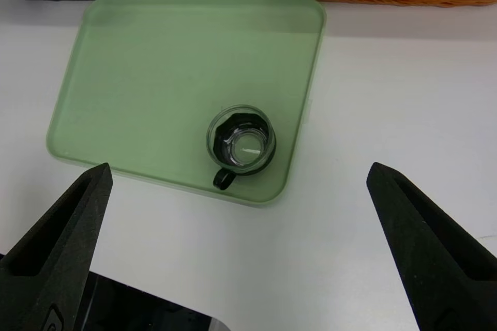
Confirm or deny: the cup is wider than 4 centimetres. (Y/N) -> Y
